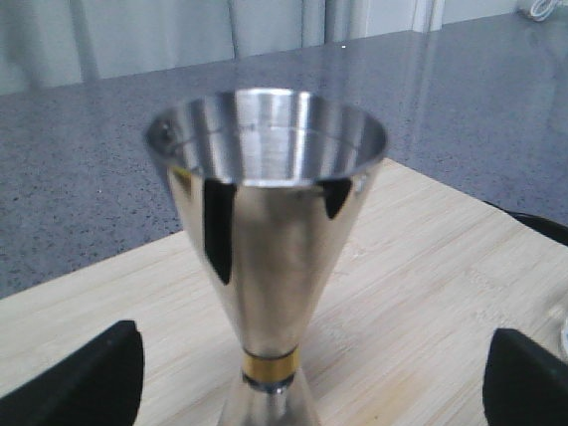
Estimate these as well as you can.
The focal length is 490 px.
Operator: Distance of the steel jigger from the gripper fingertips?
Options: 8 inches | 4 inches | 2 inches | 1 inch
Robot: 2 inches
